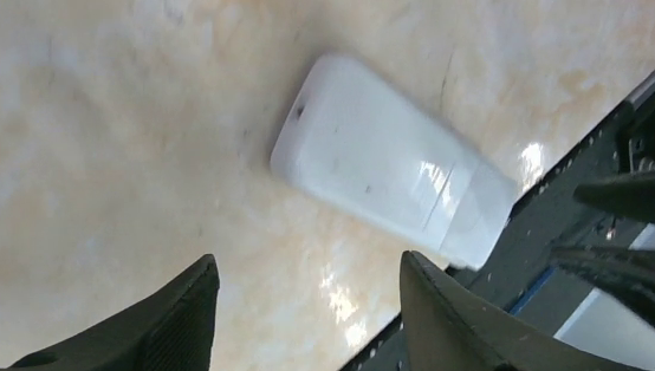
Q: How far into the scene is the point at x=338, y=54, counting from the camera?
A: Roughly 8.1 inches
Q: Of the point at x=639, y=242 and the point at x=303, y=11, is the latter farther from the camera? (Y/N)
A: N
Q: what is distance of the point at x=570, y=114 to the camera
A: Roughly 12.4 inches
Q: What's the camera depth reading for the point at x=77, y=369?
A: Roughly 2.6 inches
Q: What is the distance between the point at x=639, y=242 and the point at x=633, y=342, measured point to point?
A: Roughly 4.1 inches
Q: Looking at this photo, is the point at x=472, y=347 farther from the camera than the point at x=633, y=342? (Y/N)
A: N
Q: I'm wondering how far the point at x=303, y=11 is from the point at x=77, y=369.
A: Roughly 6.2 inches
